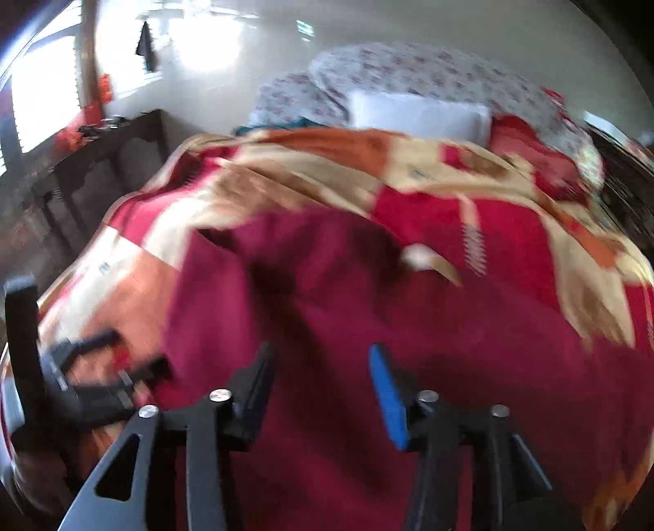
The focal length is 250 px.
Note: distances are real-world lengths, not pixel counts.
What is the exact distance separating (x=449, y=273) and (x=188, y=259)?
0.21 m

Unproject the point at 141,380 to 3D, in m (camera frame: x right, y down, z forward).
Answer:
(-0.137, 0.075, 0.143)

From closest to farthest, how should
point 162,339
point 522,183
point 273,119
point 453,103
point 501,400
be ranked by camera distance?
point 501,400 → point 162,339 → point 522,183 → point 453,103 → point 273,119

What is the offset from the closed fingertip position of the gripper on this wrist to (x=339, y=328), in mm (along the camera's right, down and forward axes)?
(10, -6, 33)

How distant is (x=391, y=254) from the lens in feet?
0.64

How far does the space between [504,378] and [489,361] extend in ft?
0.05

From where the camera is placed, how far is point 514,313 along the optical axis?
14.9cm

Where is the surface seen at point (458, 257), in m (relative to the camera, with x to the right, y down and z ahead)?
(0.133, -0.023, 0.221)

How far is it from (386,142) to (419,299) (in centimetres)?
31.8

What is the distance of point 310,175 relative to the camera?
0.32 metres

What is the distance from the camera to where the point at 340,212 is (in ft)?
0.65

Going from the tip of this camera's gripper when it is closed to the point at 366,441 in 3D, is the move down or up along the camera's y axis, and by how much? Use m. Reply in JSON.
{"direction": "down", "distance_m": 0.052}

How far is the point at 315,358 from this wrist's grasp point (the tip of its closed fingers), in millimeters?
23

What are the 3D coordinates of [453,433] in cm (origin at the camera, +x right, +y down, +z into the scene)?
(3.7, 4.2, 5.4)

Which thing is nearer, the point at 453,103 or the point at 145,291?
the point at 145,291

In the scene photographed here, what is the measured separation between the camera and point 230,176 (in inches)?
12.58

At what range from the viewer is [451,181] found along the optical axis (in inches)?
12.18

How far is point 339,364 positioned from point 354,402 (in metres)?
0.03

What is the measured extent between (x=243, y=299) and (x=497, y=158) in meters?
0.45

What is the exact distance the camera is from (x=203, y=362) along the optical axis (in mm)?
154

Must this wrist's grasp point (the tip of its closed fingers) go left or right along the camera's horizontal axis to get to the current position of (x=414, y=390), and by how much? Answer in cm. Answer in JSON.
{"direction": "right", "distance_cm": 3.1}

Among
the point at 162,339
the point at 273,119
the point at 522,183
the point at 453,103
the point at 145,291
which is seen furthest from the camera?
the point at 273,119

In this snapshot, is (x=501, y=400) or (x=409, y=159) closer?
(x=501, y=400)

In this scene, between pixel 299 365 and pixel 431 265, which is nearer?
pixel 299 365

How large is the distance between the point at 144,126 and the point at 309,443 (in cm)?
184.3

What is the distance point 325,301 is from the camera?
0.17 meters

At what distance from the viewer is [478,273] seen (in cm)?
19.8
